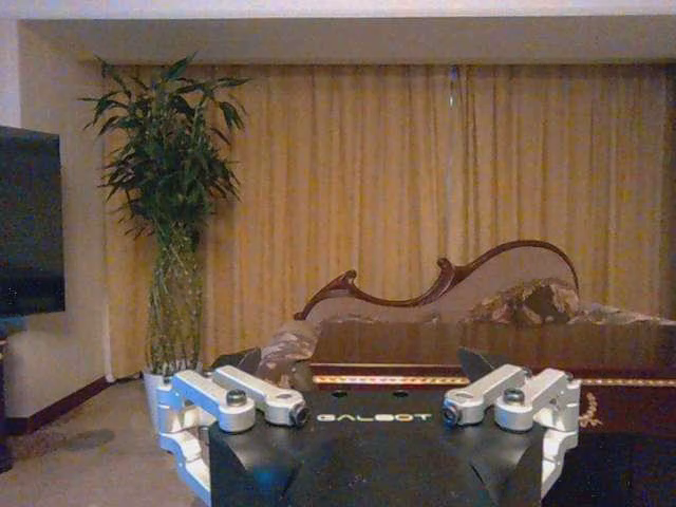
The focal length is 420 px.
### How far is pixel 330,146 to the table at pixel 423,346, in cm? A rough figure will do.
221

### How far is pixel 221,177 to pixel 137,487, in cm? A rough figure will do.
173

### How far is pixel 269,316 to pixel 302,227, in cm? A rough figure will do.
70

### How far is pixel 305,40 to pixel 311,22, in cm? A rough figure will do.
24

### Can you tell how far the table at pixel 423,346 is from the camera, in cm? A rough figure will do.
106

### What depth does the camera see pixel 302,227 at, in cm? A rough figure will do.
302

